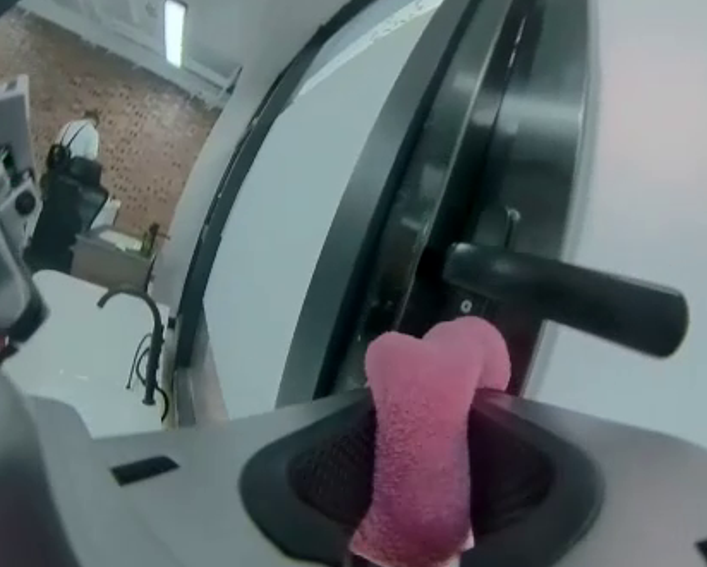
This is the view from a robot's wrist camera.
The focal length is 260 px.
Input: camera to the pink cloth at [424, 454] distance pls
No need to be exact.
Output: 8 centimeters.
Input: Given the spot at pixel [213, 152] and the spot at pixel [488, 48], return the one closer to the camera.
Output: The spot at pixel [488, 48].
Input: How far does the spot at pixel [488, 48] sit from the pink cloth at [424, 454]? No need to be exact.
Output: 32 centimeters.
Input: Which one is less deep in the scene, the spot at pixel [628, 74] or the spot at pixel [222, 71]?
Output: The spot at pixel [628, 74].
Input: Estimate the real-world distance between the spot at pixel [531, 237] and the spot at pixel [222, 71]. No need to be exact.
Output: 433 centimeters.
